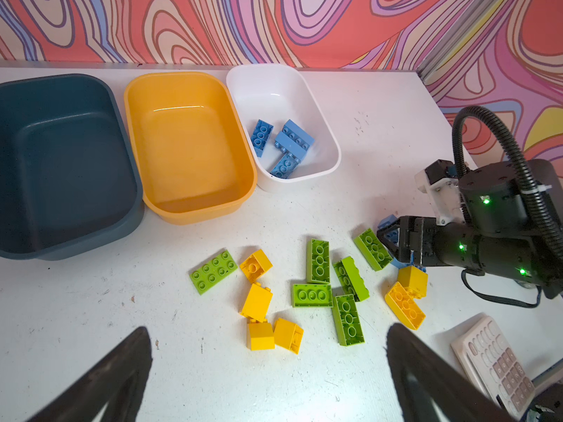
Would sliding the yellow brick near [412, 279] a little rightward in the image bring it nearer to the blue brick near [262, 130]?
no
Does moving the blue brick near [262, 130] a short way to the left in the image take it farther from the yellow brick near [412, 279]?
yes
